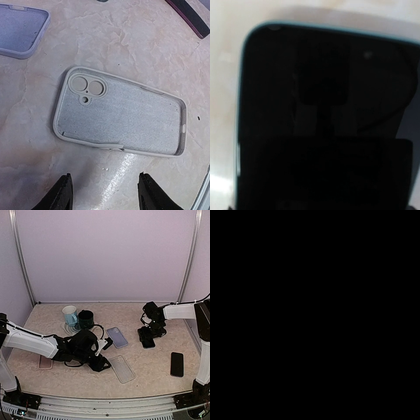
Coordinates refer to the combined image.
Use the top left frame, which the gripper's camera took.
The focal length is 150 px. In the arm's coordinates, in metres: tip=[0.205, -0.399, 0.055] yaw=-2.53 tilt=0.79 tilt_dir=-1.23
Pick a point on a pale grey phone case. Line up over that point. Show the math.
Pale grey phone case: pixel (120, 116)
Going straight down, the gripper lands at: (91, 172)
Error right in the image ~ 0.031 m
Error up in the image ~ 0.058 m
Image right, in the arm's axes = (cos(yaw), sin(yaw)) = (cos(-2.53), sin(-2.53)) = (-0.819, -0.574)
Image up, in the arm's axes = (-sin(yaw), cos(yaw)) = (0.574, -0.819)
Move = error right * image right + error up * image up = 0.031 * (-0.819, -0.574) + 0.058 * (0.574, -0.819) = (0.008, -0.065) m
Target = tip + move = (0.205, -0.399) + (0.008, -0.065) = (0.213, -0.464) m
Distance to move = sqrt(0.008**2 + (-0.065)**2) = 0.065 m
Lined up before moving (within 0.02 m)? 0.065 >= 0.02, so no
